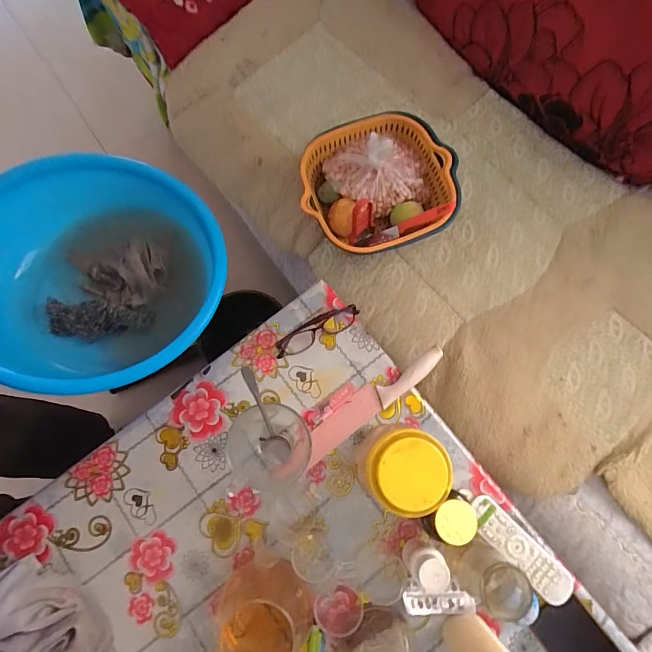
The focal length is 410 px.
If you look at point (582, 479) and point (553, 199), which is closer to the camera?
point (582, 479)

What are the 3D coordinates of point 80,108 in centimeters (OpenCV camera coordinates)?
(-86.9, -76.5, 143.2)

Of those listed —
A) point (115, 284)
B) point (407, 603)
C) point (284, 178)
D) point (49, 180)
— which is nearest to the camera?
point (407, 603)

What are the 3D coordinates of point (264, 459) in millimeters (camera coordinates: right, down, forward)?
(-87, 189, 576)

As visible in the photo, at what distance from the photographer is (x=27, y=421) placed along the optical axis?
71.1cm

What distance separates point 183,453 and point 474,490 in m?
0.416

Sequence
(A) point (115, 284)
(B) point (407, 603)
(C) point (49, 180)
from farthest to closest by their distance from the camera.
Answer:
(A) point (115, 284) → (C) point (49, 180) → (B) point (407, 603)

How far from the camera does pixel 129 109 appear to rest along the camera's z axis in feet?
4.315

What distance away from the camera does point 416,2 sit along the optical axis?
854 mm

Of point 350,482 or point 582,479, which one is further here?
point 582,479

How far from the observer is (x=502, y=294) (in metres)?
0.718

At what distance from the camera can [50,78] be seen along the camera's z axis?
1387 mm

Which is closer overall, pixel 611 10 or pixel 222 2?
pixel 611 10

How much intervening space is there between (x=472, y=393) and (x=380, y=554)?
28.4cm

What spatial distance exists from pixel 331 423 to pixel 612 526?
18.62 inches

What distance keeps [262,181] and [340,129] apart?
19.4 centimetres

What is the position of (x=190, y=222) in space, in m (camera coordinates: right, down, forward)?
(-0.225, -0.170, 0.674)

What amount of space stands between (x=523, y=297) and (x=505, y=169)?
248mm

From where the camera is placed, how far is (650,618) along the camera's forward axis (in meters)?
0.634

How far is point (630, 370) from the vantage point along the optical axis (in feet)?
2.277

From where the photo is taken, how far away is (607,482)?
2.075ft

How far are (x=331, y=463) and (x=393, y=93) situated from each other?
71.1 centimetres

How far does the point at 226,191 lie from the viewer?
906mm
